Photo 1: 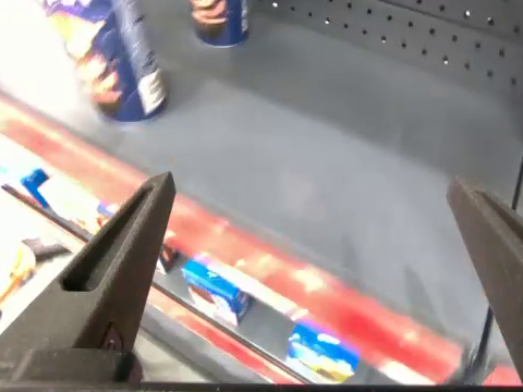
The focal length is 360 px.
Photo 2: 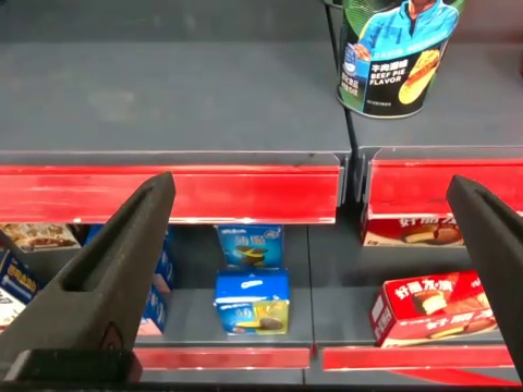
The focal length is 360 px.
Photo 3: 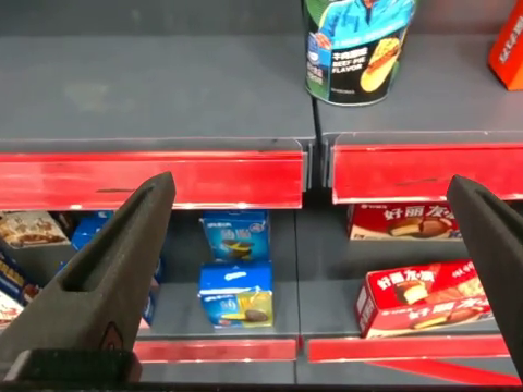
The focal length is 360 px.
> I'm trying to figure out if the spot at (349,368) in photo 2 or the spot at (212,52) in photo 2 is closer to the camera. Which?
The spot at (212,52) in photo 2.
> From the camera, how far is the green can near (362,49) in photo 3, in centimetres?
21.9 cm.
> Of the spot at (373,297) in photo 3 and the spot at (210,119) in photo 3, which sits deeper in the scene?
The spot at (373,297) in photo 3.
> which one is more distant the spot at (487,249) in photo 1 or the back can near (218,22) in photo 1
The back can near (218,22) in photo 1.
